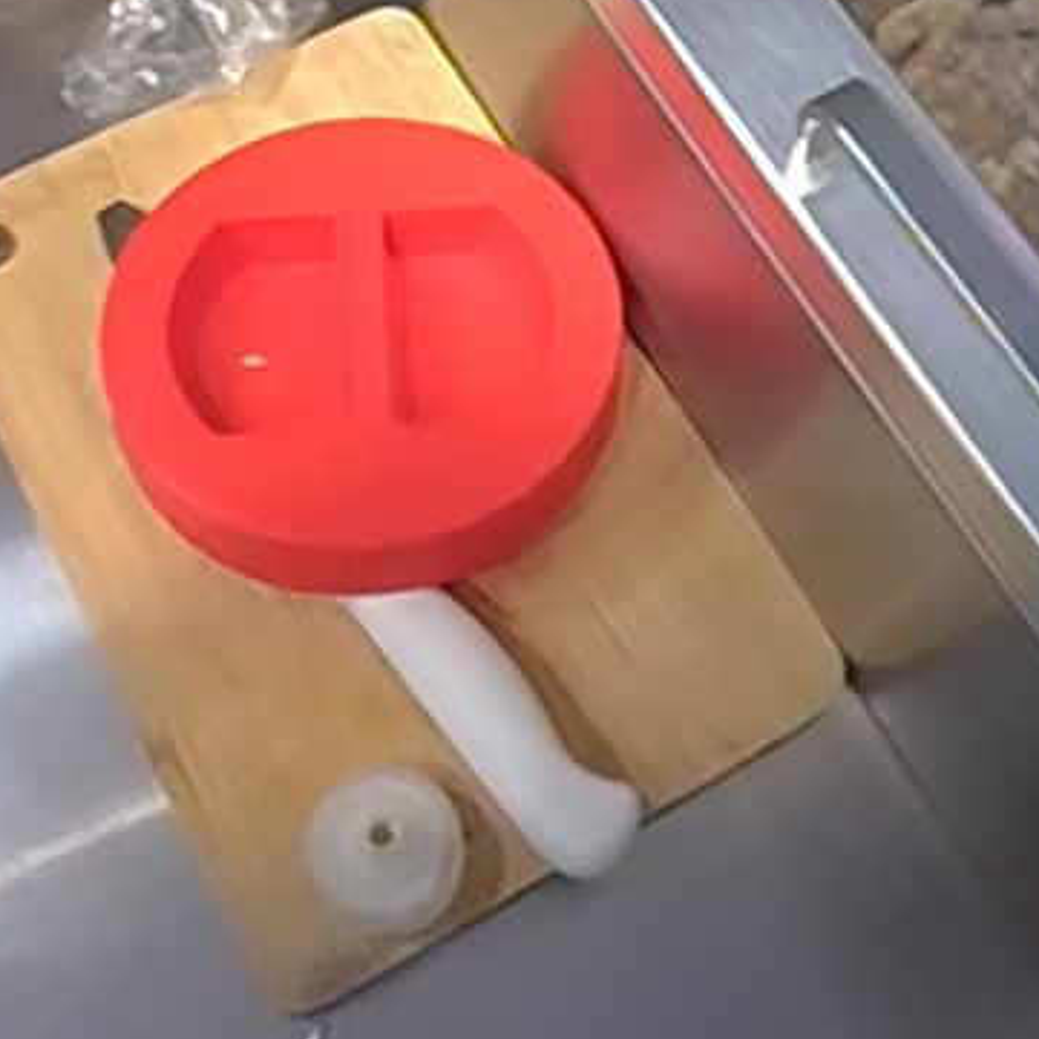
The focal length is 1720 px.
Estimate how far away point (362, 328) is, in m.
0.531
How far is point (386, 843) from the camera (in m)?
0.478
